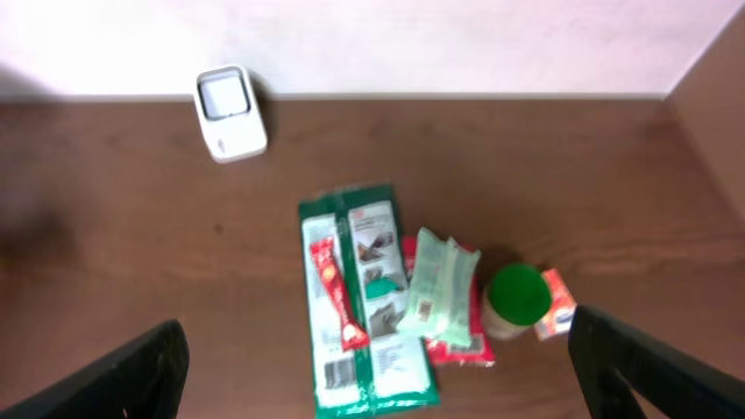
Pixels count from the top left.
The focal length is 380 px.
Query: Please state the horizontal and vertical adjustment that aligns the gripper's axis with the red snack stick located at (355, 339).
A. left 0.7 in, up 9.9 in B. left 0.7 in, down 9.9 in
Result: B.
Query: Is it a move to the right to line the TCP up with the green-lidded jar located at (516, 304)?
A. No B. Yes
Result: B.
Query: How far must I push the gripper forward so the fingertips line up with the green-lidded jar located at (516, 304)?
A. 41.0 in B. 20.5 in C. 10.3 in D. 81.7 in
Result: C.
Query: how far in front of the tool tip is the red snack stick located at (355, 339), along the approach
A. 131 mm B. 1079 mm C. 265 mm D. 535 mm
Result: C.
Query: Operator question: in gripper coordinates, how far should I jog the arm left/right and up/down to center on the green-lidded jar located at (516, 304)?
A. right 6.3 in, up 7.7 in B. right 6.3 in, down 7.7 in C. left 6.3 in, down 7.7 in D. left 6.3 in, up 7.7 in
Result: B.
